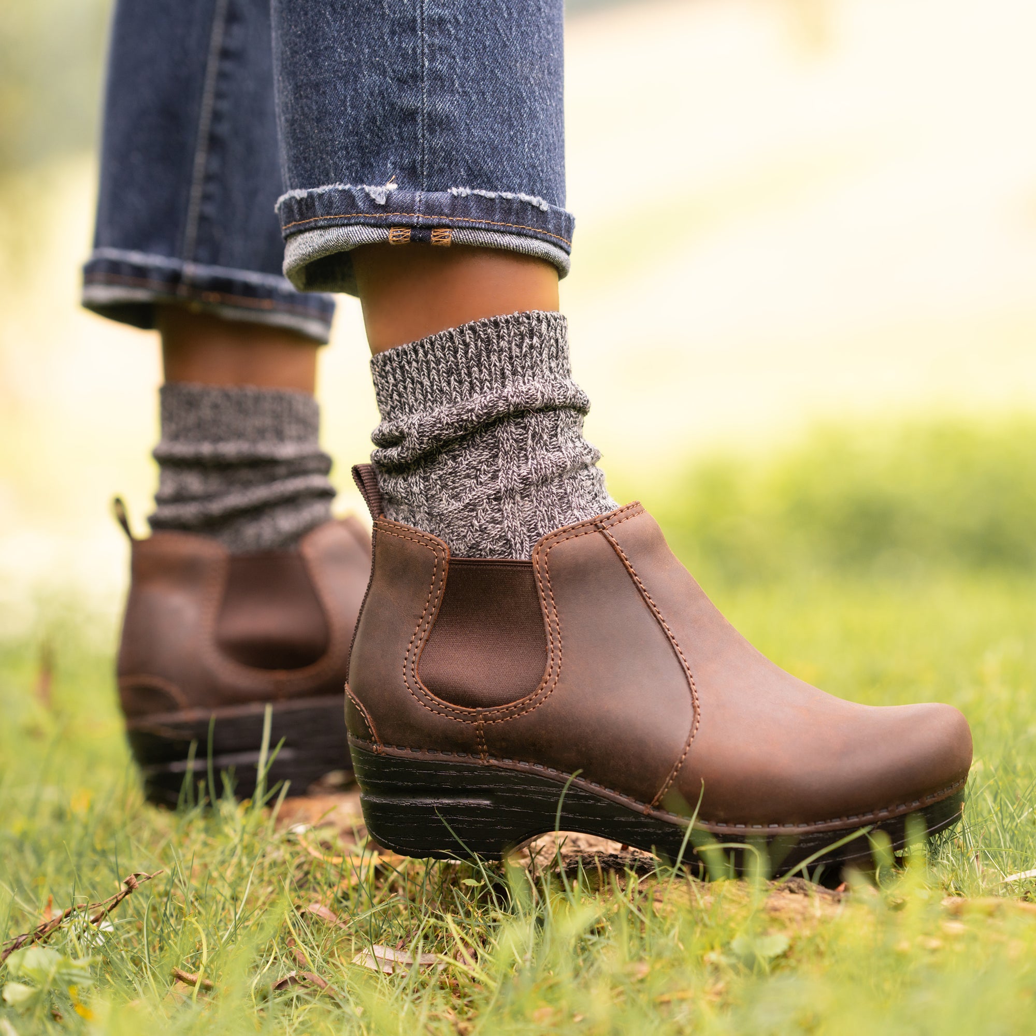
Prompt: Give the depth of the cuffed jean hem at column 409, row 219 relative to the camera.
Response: ~60.8 centimeters.

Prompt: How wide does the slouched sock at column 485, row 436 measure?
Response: ~9.8 centimeters.

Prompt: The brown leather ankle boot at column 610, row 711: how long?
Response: ~26.5 centimeters.

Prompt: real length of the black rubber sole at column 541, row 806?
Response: ~25.2 centimeters.

